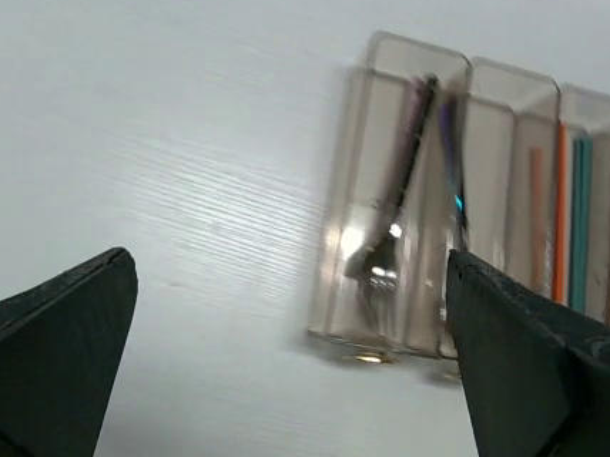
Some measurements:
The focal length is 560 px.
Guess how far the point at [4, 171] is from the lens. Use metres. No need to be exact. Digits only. 0.40
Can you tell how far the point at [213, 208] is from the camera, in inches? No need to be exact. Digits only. 17
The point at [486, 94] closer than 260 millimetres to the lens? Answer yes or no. no
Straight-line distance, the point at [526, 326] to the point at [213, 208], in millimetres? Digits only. 352
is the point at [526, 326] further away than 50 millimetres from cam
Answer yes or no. yes
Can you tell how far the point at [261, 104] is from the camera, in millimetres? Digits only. 447
